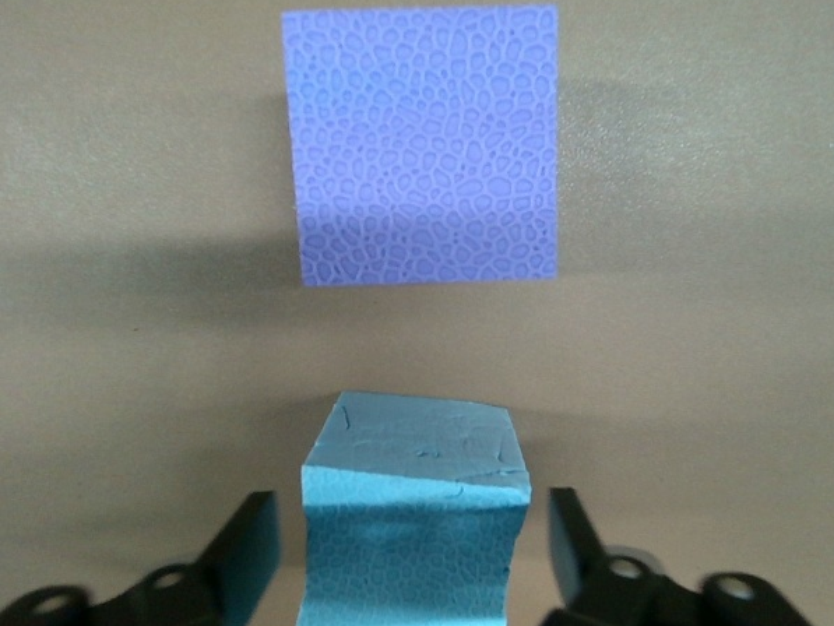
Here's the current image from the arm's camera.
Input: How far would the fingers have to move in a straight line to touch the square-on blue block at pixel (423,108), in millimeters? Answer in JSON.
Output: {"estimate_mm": 116}
